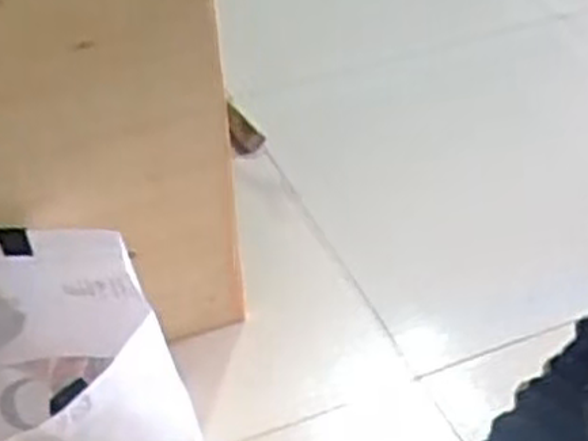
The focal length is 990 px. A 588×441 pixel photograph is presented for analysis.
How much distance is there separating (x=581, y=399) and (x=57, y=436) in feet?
1.86

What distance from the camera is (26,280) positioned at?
1.00 metres

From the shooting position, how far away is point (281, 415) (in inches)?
42.46

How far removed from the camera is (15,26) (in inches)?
35.62

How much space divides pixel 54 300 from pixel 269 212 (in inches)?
14.90

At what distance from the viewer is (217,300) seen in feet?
3.81

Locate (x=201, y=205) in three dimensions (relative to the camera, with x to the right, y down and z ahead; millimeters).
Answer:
(-100, -16, 1097)

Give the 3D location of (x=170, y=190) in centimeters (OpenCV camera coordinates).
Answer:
(-13.0, -3.1, 106.1)

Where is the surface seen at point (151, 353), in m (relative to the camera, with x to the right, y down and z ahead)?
(-0.126, 0.119, 0.886)

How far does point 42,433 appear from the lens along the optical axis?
800 millimetres

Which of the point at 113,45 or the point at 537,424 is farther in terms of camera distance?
the point at 113,45

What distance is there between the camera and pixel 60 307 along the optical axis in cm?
102.8

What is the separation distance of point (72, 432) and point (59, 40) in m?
0.35

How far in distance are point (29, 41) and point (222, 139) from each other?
9.48 inches

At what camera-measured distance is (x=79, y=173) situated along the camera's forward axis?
3.263 ft

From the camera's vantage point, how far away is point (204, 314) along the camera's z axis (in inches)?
45.96

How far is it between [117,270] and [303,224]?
1.382 feet

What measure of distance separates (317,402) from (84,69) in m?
0.43

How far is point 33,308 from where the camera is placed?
1.03 metres
